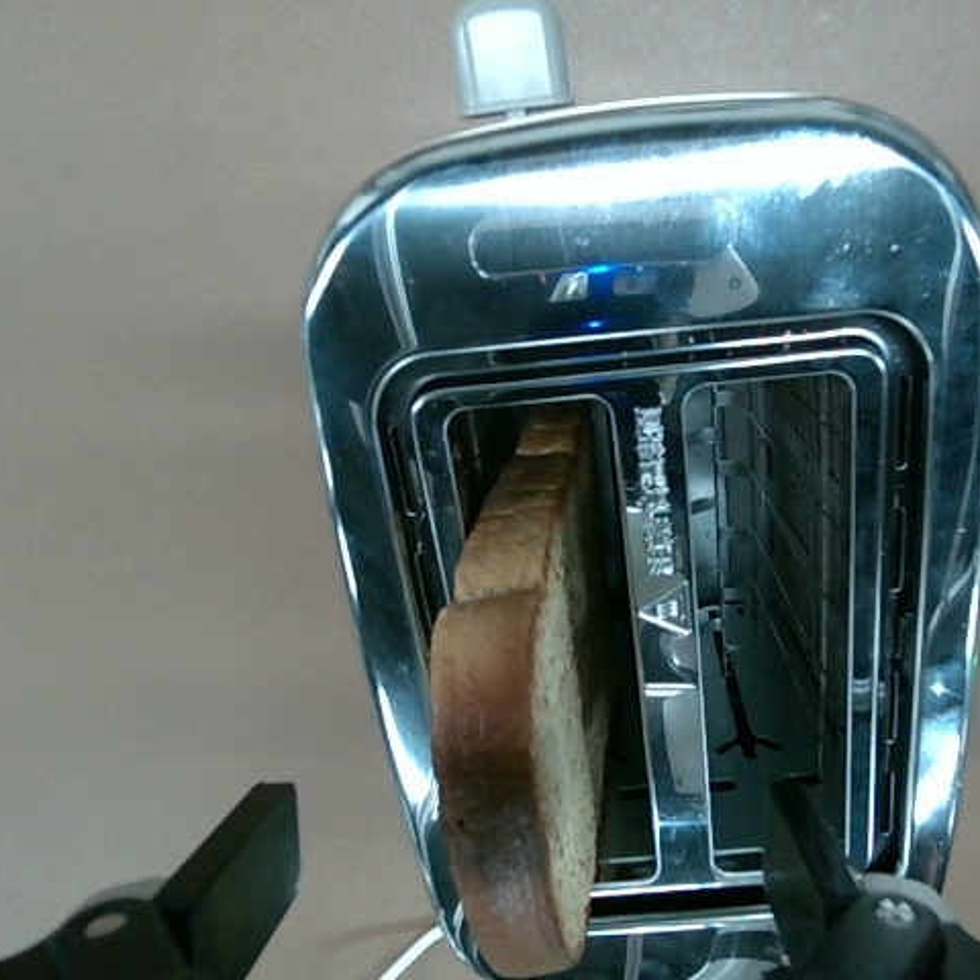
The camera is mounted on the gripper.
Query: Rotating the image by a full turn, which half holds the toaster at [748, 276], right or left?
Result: right
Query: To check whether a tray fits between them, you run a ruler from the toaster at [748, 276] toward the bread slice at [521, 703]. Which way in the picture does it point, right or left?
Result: left
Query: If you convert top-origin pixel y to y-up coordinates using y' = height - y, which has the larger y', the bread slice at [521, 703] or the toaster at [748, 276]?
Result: the toaster
